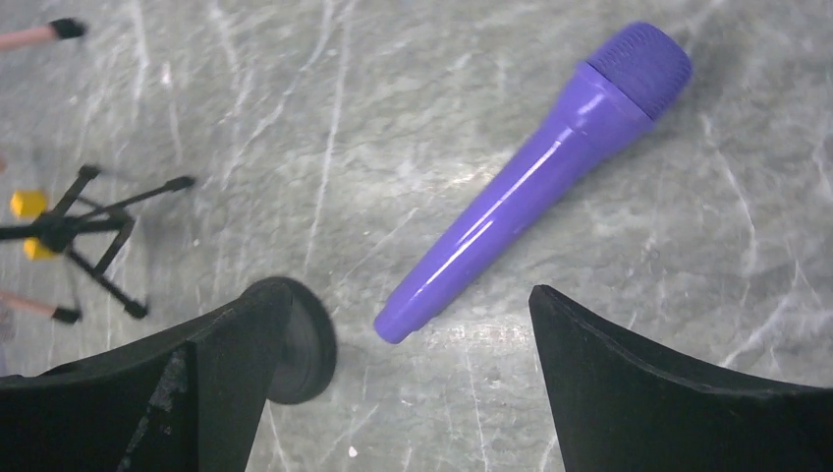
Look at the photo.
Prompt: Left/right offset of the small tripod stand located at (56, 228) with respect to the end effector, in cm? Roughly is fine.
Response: left: 32 cm

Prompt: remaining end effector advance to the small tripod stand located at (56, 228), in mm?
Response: 161 mm

